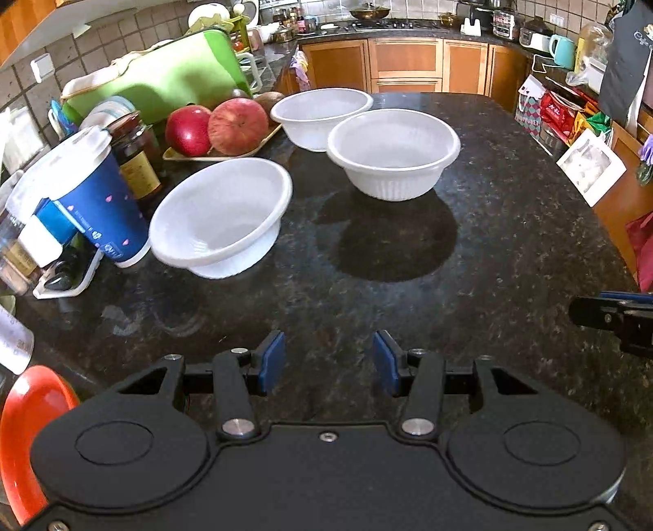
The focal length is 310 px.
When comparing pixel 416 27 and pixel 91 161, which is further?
pixel 416 27

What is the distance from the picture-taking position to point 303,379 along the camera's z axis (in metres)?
0.200

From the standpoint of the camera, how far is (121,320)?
0.817ft

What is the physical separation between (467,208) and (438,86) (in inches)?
97.34

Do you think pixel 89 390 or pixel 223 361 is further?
pixel 89 390

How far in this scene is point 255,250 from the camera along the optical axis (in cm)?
23.1

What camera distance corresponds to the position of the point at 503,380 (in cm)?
7.7

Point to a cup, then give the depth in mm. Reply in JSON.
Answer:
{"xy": [96, 196], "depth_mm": 222}

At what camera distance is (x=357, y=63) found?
2.020 metres

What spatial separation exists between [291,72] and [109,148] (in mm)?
1618

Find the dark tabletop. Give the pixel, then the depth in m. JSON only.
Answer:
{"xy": [490, 245], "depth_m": 0.251}

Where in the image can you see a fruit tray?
[219, 157]

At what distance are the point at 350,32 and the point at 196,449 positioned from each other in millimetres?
2570

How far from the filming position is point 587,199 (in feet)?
3.345

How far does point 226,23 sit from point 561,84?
2.021 meters

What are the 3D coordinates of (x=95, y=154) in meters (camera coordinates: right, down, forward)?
(-0.215, -0.100, 0.204)

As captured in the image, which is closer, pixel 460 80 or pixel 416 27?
pixel 416 27

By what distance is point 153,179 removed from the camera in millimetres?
309

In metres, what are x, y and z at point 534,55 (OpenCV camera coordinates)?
(1.405, -1.440, 1.361)

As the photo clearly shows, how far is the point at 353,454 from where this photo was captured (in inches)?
2.07
